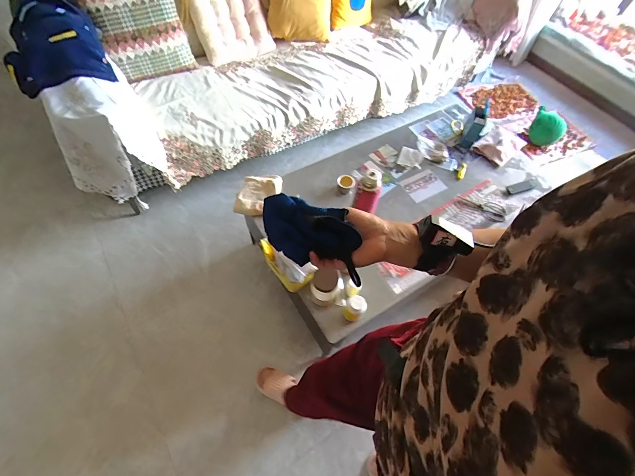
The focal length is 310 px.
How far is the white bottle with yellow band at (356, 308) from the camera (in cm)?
100.1
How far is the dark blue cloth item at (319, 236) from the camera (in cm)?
43.9
